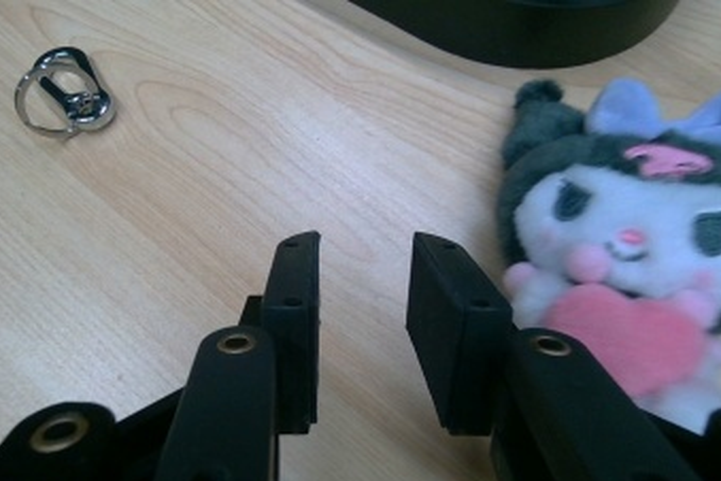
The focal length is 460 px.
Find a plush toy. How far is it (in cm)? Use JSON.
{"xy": [639, 203], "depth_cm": 11.5}
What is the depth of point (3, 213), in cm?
17.3
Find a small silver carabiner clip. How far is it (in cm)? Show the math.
Position in the image: (84, 107)
Endpoints: (21, 120), (96, 76)
Size in the image = sqrt((96 - 21)**2 + (120 - 76)**2) = 87 px
Physical size ~ 3.5 cm
Distance = focal length * physical size / size in the image = 460 * 3.5 / 87 = 18.5 cm
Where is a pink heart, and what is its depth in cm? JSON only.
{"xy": [645, 339], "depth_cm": 9.7}
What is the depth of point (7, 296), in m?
0.160
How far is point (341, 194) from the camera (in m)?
0.171
